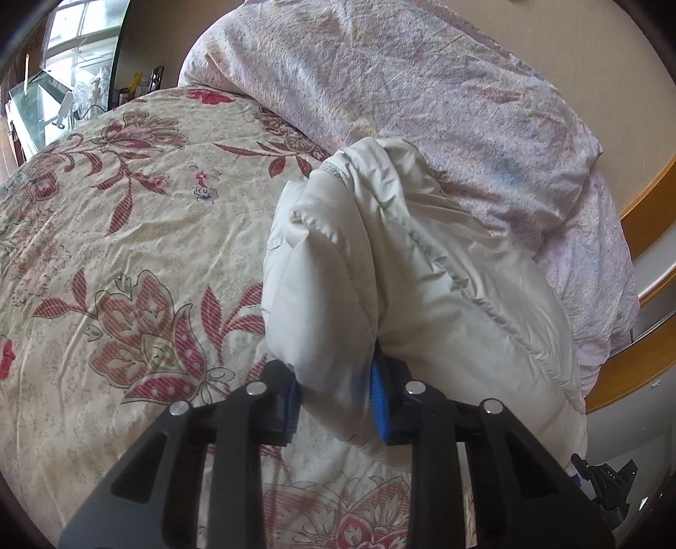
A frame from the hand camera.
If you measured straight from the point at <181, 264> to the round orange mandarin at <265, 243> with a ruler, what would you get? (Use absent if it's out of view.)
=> absent
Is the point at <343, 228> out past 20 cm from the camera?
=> Nope.
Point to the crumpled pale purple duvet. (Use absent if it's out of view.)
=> <422, 97>
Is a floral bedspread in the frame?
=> Yep.
